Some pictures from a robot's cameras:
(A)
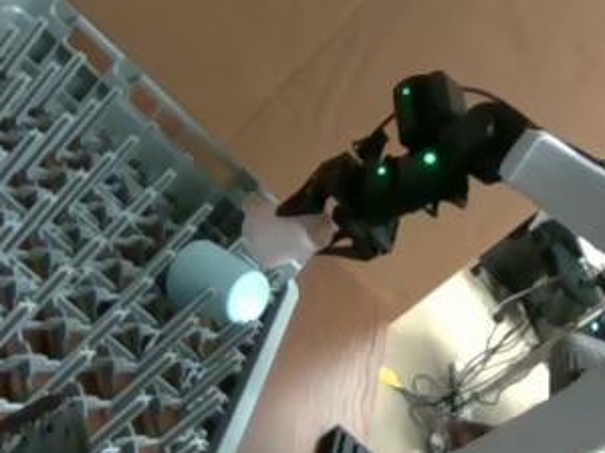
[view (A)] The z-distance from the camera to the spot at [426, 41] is 0.897 metres.
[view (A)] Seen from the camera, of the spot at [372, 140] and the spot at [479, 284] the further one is the spot at [479, 284].
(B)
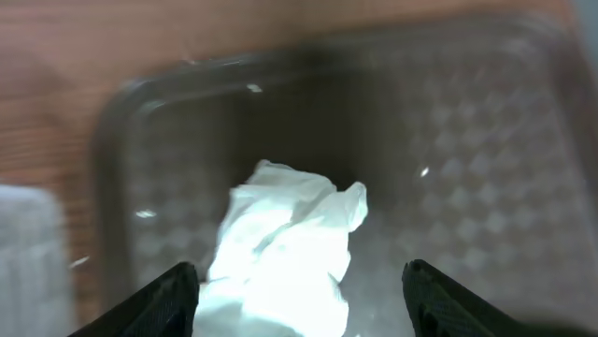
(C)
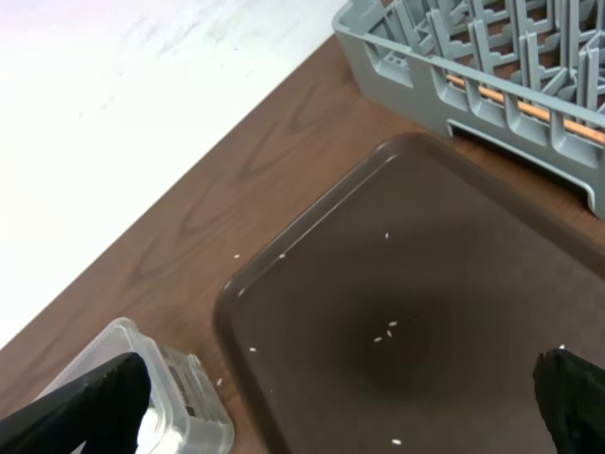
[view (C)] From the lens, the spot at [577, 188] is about 0.318 metres away.
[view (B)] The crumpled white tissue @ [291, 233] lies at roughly 0.156 metres from the camera.
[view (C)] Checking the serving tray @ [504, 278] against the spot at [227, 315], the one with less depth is the serving tray @ [504, 278].
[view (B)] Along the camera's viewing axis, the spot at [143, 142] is 0.190 metres out.
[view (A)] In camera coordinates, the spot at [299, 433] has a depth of 0.747 metres.
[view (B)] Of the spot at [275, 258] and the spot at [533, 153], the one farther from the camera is the spot at [533, 153].
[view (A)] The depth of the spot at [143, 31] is 0.985 metres.
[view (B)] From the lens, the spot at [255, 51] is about 0.197 metres away.
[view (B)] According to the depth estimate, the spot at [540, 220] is 0.179 metres from the camera.
